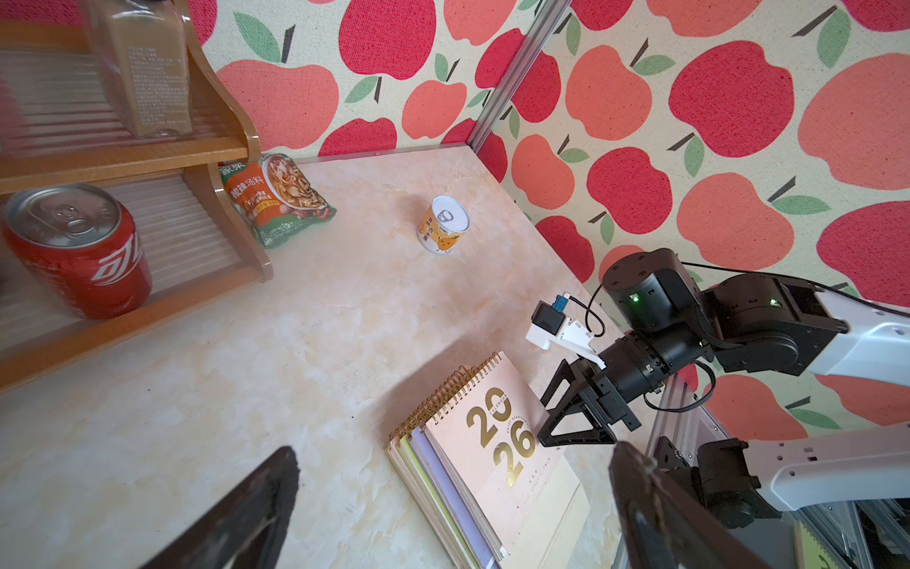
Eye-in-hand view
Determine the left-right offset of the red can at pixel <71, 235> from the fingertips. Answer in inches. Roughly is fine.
10 inches left, roughly.

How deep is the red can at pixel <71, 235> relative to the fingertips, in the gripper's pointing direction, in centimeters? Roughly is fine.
Around 15 centimeters forward.

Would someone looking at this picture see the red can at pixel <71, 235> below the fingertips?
No.

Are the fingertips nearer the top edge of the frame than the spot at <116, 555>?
Yes.

